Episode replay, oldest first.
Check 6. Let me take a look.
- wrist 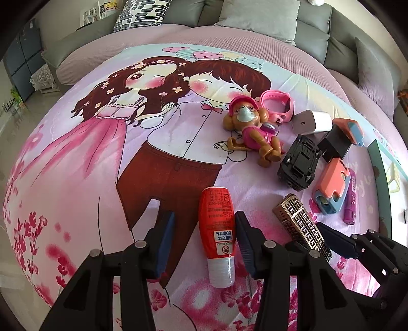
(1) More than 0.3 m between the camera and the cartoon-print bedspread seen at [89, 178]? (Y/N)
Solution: N
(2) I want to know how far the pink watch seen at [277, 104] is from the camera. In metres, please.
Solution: 0.191 m
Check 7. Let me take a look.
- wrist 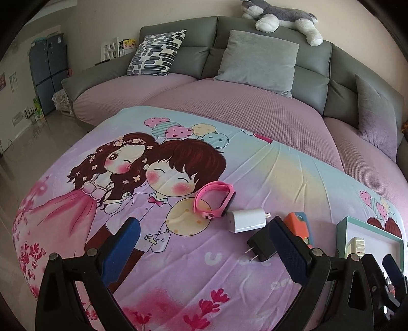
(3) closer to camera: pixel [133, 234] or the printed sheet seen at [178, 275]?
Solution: Pixel [133, 234]
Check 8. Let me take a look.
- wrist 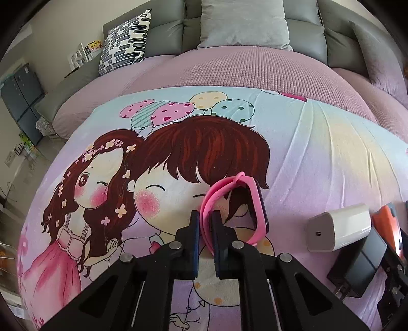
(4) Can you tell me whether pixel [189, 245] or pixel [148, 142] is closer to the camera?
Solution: Pixel [189, 245]
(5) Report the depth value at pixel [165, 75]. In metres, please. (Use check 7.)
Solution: 0.811 m
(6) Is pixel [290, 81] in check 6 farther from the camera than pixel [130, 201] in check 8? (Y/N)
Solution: Y
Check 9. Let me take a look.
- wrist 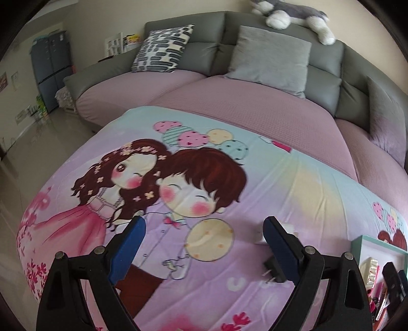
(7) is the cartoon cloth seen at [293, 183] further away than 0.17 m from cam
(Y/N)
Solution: Y
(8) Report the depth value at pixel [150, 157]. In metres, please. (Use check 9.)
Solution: 0.277 m
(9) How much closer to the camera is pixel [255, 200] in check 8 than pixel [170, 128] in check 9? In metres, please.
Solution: 0.237 m
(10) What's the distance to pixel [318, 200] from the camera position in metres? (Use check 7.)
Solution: 0.230 m
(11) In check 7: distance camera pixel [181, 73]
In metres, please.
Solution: 0.877 m
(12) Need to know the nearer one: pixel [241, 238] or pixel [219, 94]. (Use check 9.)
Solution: Pixel [241, 238]
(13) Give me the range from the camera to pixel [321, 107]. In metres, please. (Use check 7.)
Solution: 0.646 m
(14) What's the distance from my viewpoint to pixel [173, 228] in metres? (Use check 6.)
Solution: 0.111 m
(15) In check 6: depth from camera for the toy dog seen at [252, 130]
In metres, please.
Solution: 0.136 m
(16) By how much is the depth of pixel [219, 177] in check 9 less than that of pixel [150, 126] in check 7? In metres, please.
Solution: 0.100 m
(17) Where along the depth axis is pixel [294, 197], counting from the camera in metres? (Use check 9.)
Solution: 0.231 m
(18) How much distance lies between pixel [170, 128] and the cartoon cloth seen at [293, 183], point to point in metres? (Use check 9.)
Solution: 0.284 m
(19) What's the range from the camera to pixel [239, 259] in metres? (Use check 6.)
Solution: 0.106 m
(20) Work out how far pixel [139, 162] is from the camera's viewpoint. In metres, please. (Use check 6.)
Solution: 0.136 m
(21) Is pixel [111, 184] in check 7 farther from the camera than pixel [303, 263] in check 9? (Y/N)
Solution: Y
